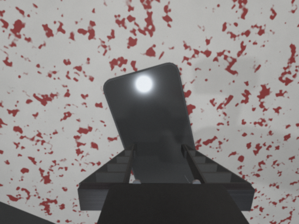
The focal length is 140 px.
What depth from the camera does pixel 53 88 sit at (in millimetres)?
140

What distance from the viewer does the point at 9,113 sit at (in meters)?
0.144

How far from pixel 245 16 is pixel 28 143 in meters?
0.250

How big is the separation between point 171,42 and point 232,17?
0.061m

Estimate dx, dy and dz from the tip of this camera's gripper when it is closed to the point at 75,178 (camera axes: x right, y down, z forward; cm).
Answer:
(-9.5, 4.1, 2.1)

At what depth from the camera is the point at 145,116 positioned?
0.473 feet

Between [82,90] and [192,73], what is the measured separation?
0.362ft

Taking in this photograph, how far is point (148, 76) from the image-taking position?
134mm

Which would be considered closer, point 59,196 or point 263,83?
point 263,83

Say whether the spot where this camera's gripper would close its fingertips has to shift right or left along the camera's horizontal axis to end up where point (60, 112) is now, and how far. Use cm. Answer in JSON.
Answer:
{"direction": "left", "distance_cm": 10.0}

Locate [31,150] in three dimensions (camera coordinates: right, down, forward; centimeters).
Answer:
(-12.8, 4.1, 15.5)

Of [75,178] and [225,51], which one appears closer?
[225,51]

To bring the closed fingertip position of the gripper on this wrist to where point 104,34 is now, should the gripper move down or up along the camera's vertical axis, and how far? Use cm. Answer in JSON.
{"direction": "up", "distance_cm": 10.7}

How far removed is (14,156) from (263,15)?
289 mm

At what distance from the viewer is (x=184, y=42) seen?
0.446ft

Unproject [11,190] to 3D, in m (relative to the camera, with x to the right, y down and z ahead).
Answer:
(-0.160, 0.091, 0.167)

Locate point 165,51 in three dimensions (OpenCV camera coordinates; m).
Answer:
(0.015, -0.058, 0.137)

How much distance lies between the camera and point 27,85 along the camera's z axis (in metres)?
0.138

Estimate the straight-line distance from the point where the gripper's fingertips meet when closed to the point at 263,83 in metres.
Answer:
0.128

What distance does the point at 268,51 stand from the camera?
0.142 m

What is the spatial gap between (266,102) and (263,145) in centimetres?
5.3

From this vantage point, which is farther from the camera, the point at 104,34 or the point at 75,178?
the point at 75,178

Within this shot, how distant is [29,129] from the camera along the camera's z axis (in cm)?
15.0

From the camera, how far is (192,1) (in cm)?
12.8

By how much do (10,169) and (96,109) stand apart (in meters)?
0.121
